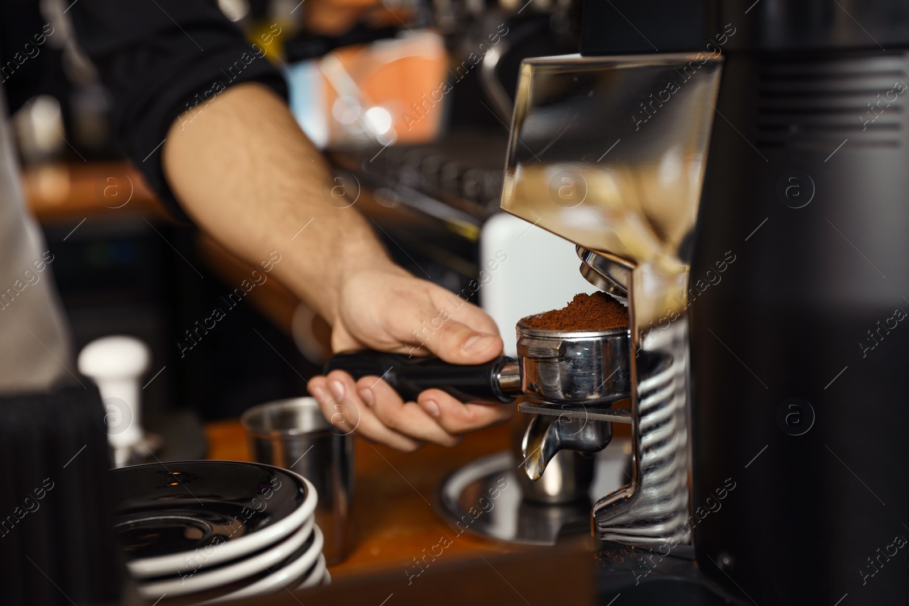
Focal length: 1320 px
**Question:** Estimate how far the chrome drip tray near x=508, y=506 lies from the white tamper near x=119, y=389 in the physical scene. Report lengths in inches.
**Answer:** 11.8in

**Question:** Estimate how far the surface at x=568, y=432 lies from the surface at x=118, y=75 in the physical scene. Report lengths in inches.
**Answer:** 21.9in

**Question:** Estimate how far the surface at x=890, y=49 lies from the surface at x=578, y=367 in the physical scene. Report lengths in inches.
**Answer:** 8.4in

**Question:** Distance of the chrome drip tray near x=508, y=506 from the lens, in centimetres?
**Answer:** 85.1cm

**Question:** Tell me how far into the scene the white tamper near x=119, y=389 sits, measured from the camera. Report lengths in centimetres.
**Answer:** 94.9cm

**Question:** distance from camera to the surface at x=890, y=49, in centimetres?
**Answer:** 62.3cm

